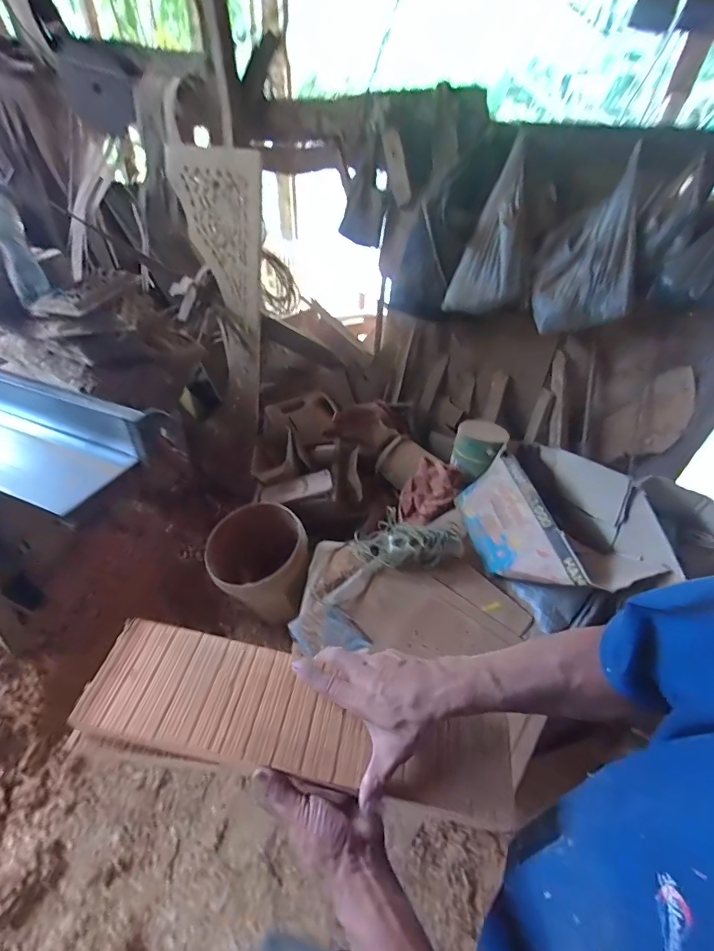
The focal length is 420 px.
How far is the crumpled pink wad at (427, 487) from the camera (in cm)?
143.9
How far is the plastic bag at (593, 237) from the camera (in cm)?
110.8
